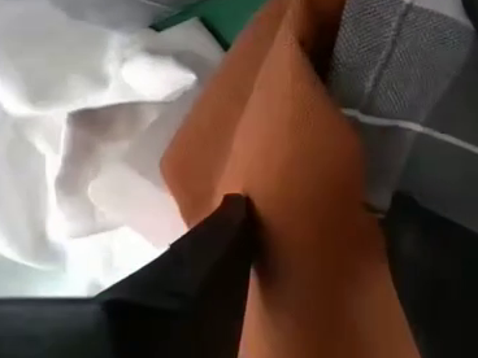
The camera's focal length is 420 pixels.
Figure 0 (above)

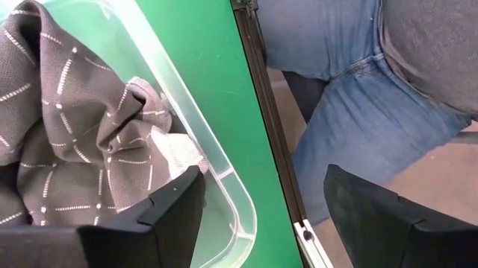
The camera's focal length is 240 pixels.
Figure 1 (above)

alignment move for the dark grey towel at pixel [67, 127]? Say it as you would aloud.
twelve centimetres left / one centimetre up
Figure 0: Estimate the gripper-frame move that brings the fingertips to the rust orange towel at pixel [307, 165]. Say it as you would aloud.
zero centimetres left / two centimetres up / one centimetre back
